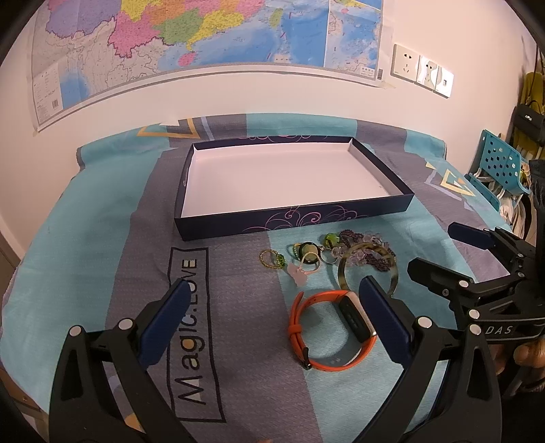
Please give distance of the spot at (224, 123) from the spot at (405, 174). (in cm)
Around 36.6 cm, point to point.
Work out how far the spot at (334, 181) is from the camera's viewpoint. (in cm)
Estimated at 29.5 cm.
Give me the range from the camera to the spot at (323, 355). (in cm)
It's about 13.1 cm away.
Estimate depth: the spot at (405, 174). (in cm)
Around 33.0 cm.
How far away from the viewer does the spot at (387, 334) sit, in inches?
2.7 in from the camera.
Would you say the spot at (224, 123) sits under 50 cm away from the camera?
Yes
